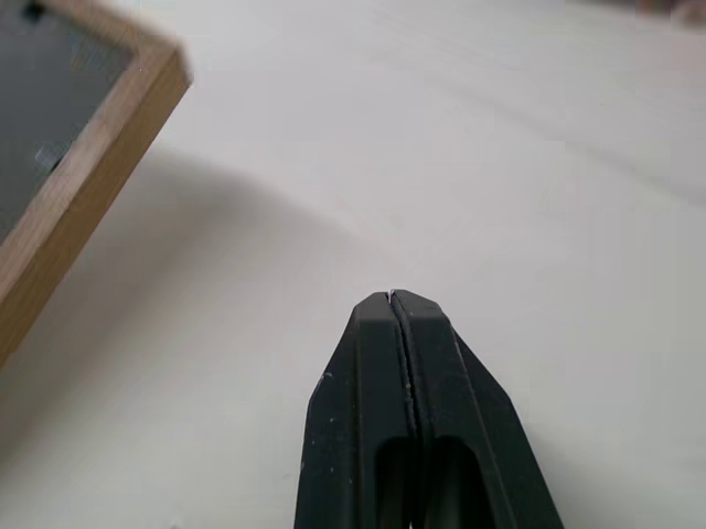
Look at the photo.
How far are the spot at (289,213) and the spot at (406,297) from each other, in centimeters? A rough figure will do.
Around 7 centimeters.
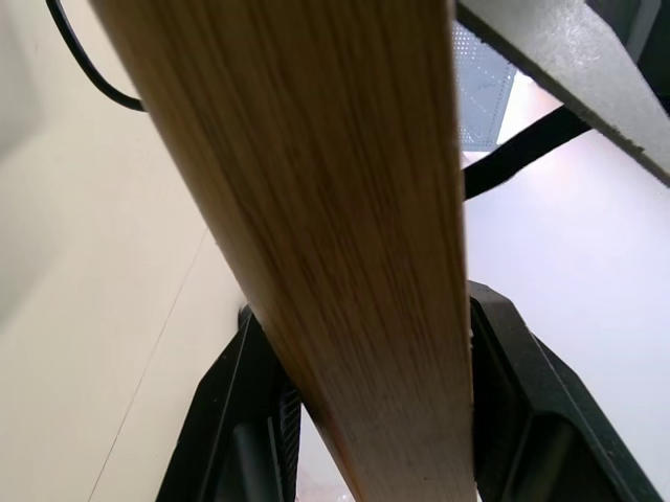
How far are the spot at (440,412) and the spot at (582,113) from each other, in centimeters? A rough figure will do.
Around 5 centimeters.
